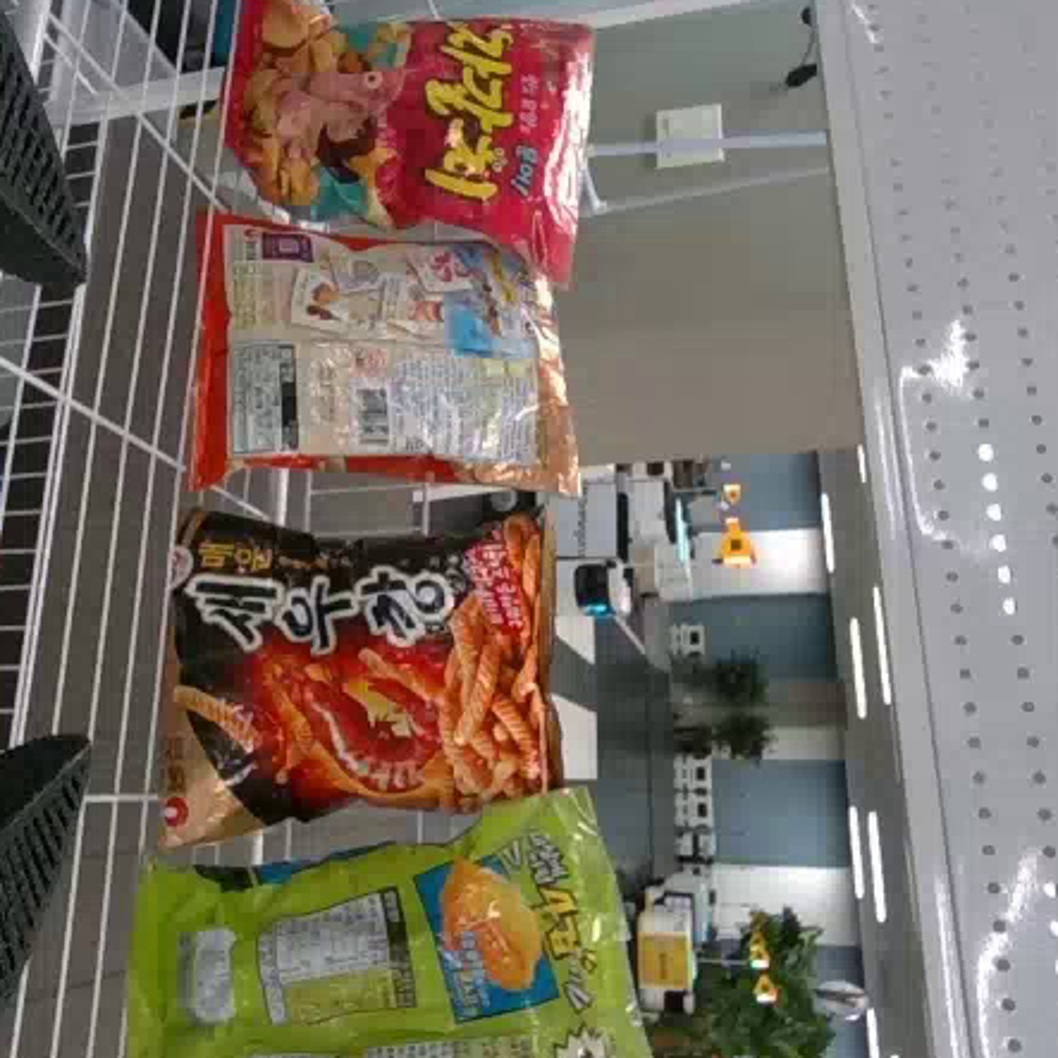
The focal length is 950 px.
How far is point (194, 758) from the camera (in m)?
0.439
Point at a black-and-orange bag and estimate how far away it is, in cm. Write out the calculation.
Pixel: (361, 681)
Edge pixels: (164, 679), (549, 676)
Apparent span = sqrt((549 - 164)^2 + (679 - 676)^2) = 385 px
True span ≈ 18.9 cm
Distance = focal length * true span / apparent span = 950 * 18.9 / 385 = 46.6 cm
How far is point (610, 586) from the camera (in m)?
4.406
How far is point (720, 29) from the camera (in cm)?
175.8
